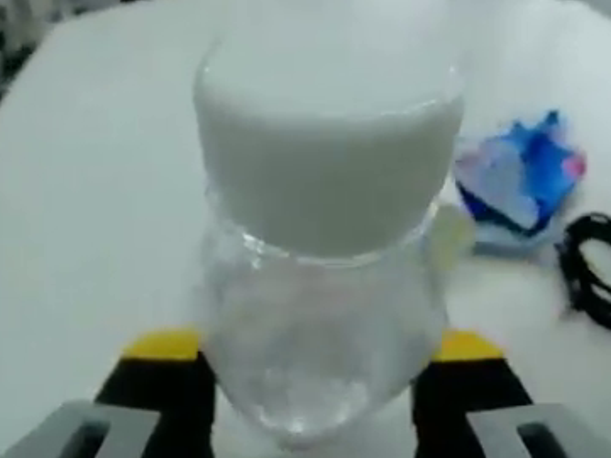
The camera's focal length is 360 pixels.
Given pixel (139, 59) and pixel (156, 210), the farther one from the lens is pixel (139, 59).
From the lens, pixel (187, 316) is about 201 mm away.
Pixel (537, 245) sits 238 mm from the camera.
The picture puts pixel (469, 191) at a depth of 238 mm.
Pixel (87, 328) is at a depth of 189 mm.
